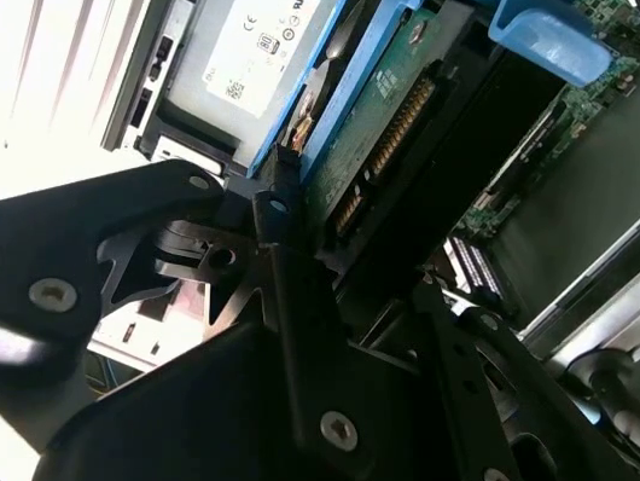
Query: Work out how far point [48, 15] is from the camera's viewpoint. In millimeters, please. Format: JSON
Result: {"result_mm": 411}
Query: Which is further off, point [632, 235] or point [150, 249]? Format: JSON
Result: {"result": "point [632, 235]"}
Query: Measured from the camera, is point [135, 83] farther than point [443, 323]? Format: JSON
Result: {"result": true}
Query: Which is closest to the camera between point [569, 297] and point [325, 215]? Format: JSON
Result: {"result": "point [325, 215]"}
